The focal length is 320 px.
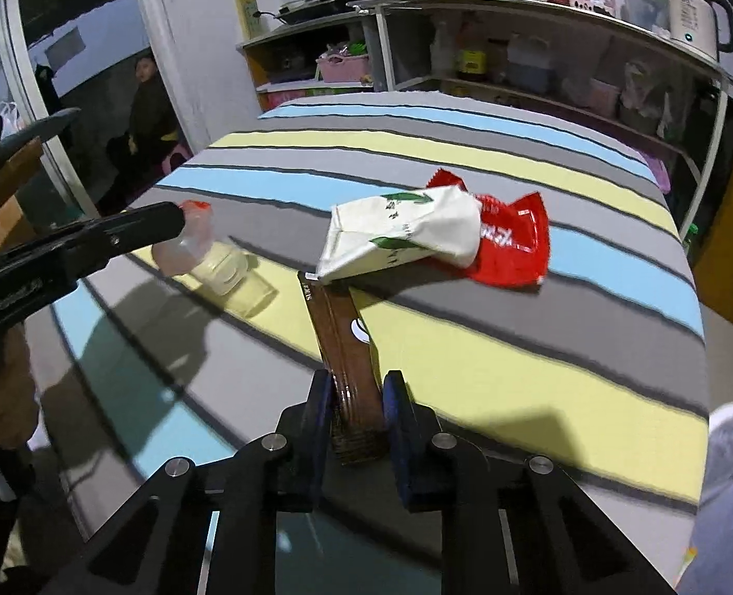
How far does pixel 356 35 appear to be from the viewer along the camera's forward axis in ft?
2.664

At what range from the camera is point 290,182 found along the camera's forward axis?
27.0cm

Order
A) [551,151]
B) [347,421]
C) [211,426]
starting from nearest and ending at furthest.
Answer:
1. [347,421]
2. [211,426]
3. [551,151]

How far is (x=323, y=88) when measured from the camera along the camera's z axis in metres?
1.059

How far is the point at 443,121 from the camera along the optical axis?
0.326 metres

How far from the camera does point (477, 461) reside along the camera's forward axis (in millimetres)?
68

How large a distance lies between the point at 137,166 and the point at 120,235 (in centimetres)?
229.1

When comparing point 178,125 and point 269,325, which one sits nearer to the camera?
point 269,325

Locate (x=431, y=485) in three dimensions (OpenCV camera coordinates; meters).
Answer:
(0.016, 0.044, 0.065)

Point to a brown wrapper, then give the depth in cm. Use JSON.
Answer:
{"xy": [340, 335], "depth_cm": 13.2}

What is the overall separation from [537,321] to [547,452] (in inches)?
2.58

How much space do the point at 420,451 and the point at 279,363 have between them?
3.69 inches

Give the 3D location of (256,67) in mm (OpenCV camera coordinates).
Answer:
(-494, -1061, 1127)

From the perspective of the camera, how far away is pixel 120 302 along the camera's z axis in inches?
7.85

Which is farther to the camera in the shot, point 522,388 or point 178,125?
point 178,125

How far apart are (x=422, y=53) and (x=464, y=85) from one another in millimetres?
206

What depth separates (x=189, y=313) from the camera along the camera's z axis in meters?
0.180

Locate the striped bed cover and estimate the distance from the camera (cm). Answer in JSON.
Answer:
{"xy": [485, 367], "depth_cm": 13.3}

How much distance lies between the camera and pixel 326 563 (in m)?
0.087

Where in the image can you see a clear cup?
(189, 244)
